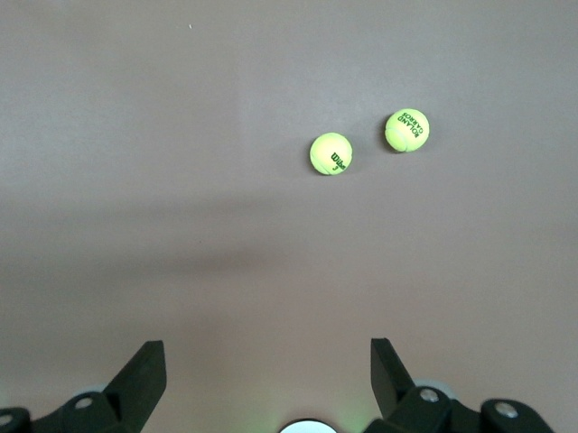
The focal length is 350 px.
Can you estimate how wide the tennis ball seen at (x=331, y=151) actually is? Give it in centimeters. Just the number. 6.6
